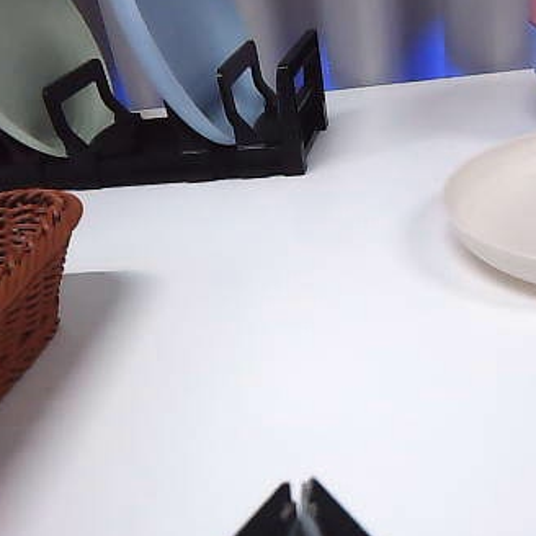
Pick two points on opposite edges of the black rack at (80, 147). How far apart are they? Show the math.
Actual span ≈ 9.6 cm
Edges: (71, 73), (85, 188)
Span in the image = √((85 - 71)² + (188 - 73)²) = 116 px
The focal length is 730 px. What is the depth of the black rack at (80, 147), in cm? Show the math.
Depth = focal length × actual span / span in the image = 730 × 9.6 / 116 = 60.4 cm
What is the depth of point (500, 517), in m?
0.258
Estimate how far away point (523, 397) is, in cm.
31.0
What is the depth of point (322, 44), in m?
0.751
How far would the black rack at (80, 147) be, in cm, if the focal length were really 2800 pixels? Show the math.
Depth = focal length × actual span / span in the image = 2800 × 9.6 / 116 = 231.7 cm
